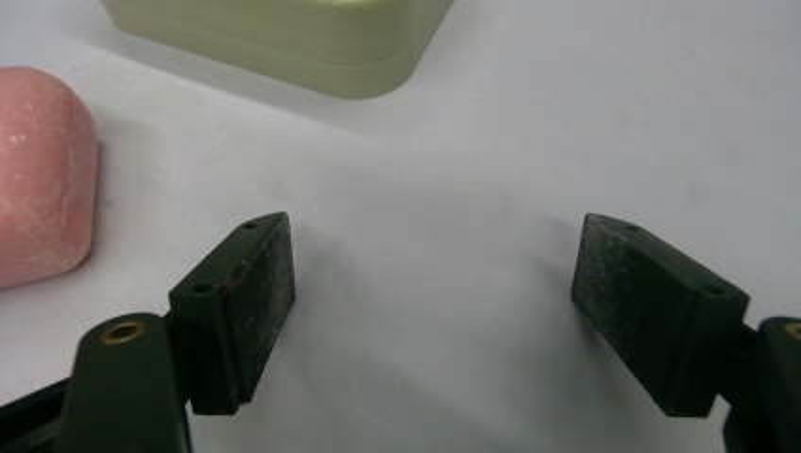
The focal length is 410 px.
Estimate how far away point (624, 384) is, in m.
0.094
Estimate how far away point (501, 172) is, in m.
0.122
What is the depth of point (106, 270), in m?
0.106
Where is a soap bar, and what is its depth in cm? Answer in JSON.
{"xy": [36, 178], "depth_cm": 9.2}
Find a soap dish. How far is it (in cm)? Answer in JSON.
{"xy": [312, 44], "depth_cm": 12.1}
